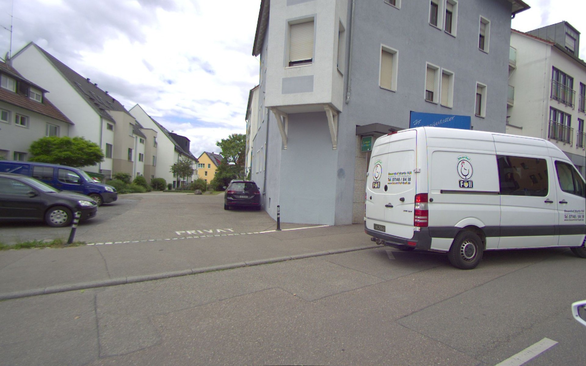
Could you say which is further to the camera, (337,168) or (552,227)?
(337,168)

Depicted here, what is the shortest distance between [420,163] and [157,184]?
4476cm

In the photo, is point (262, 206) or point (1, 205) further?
point (262, 206)

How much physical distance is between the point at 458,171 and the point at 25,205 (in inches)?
435

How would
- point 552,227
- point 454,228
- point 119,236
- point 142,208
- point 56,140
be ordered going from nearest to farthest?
1. point 454,228
2. point 552,227
3. point 119,236
4. point 142,208
5. point 56,140

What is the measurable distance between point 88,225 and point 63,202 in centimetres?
94

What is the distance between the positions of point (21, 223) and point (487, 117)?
762 inches

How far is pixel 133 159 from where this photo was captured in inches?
1603

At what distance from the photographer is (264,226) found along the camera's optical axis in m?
9.56

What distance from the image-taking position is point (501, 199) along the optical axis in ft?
19.4

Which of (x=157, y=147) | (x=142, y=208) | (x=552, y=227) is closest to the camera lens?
(x=552, y=227)

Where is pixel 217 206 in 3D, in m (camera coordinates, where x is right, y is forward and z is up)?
(-3.92, 15.08, -1.04)

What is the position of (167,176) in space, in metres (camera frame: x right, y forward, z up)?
(-21.79, 51.19, 1.39)

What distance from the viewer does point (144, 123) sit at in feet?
165

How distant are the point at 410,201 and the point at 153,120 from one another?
53229mm

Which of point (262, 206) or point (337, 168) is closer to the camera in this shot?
point (337, 168)

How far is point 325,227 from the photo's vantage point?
9766 millimetres

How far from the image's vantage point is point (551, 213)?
6.35m

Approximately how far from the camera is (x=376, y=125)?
32.6 ft

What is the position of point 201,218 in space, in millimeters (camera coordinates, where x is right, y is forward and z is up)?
(-3395, 10846, -1164)

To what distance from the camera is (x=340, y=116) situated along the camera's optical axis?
1040 centimetres

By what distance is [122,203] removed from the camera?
14501 mm

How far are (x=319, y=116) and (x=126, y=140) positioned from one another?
31694 millimetres
